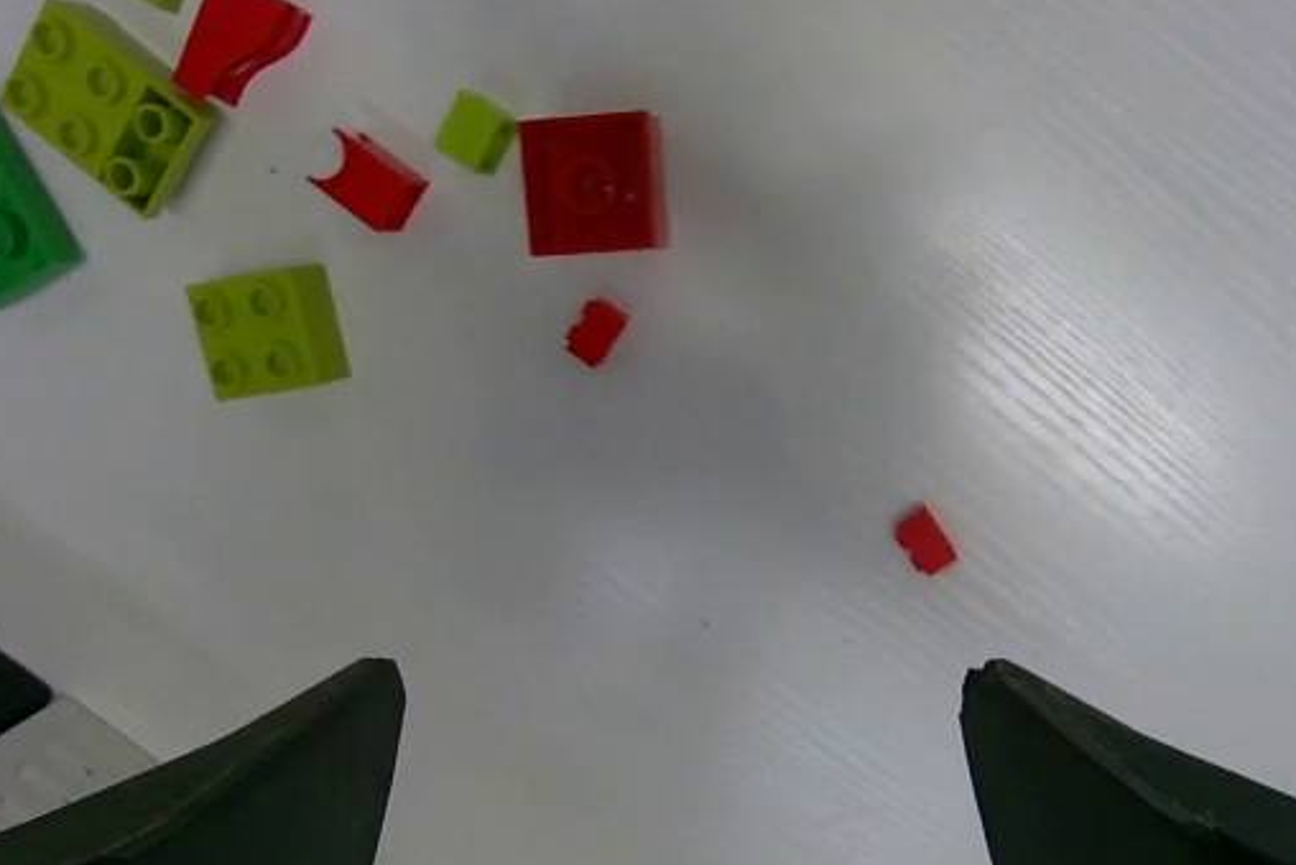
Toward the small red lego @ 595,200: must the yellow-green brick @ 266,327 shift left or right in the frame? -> right
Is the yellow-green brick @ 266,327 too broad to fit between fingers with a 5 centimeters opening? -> no
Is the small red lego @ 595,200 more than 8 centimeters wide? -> no
